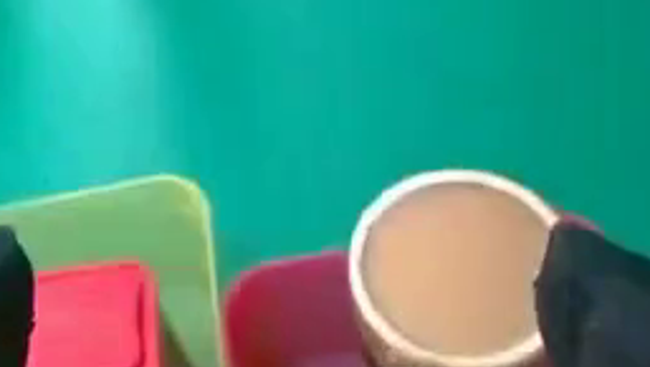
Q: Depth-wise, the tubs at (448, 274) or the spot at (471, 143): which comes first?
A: The tubs at (448, 274).
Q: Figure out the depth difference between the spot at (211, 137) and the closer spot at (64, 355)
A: Approximately 0.205 meters.
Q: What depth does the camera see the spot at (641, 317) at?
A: Roughly 0.089 meters from the viewpoint.
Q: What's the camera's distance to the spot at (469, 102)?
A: Roughly 0.458 meters from the viewpoint.
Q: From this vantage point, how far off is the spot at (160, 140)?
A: Roughly 0.451 meters.
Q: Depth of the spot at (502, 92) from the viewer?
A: The spot at (502, 92) sits about 0.461 meters away.
